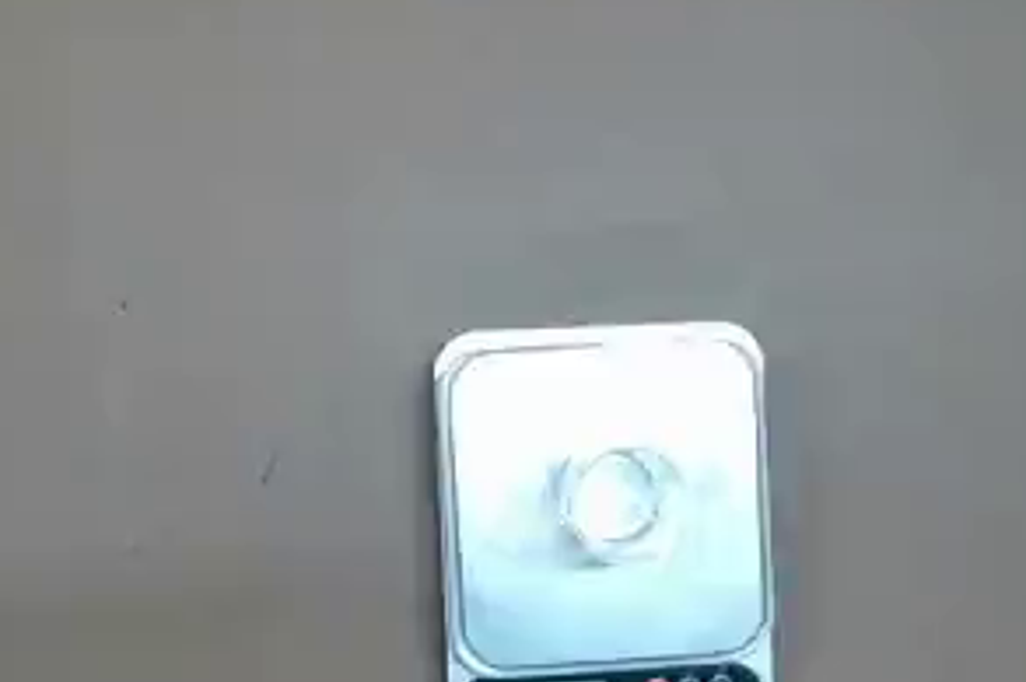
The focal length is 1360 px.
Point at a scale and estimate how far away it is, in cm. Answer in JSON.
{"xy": [604, 491], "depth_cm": 59.4}
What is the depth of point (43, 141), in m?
0.609
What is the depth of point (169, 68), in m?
0.609
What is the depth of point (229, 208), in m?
0.613
